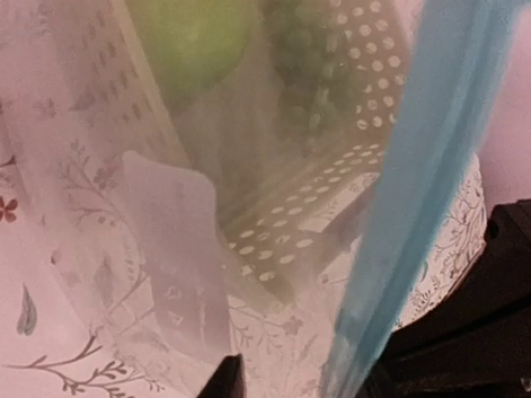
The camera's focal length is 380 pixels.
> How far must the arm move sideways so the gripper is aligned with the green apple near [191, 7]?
left 71 millimeters
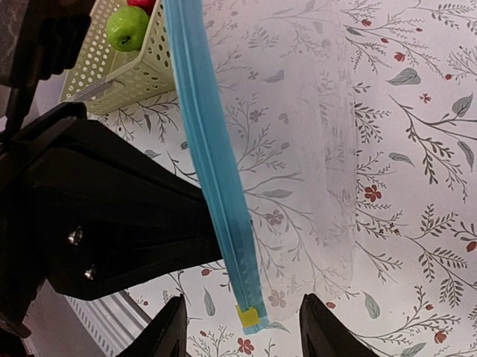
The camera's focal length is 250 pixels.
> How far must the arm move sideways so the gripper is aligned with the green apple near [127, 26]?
left 170 millimeters
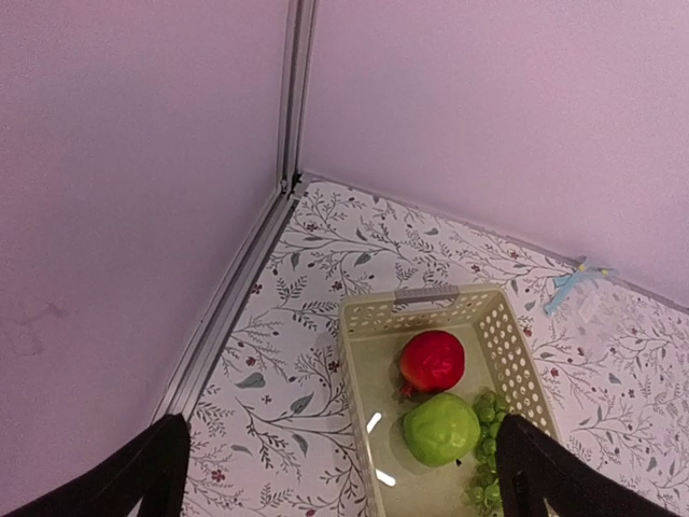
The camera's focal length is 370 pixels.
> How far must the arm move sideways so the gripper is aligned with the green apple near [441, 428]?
right 95 millimeters
